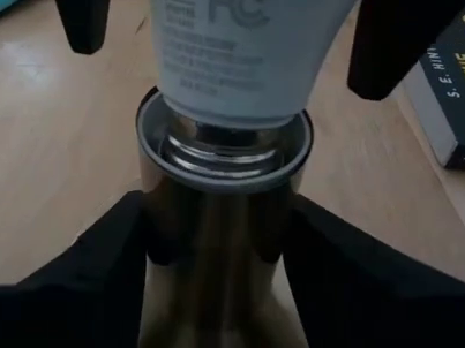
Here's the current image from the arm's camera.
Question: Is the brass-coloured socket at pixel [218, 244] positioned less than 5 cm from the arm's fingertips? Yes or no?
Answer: yes

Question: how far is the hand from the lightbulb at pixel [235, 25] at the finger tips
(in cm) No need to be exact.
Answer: 6 cm.

